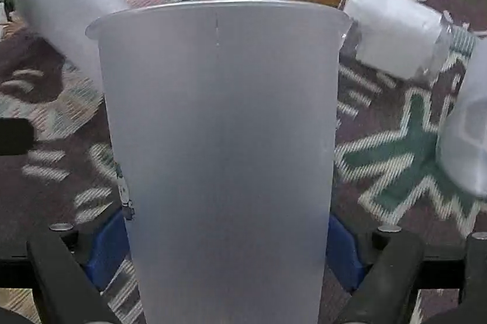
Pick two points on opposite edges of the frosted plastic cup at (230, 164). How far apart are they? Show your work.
Real size ≈ 5.6 cm
Opposite edges: (117, 164), (332, 164)
Apparent size = 332 - 117 = 215 px
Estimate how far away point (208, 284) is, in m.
0.105
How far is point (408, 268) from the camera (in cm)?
7.5
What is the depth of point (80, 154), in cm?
29.4
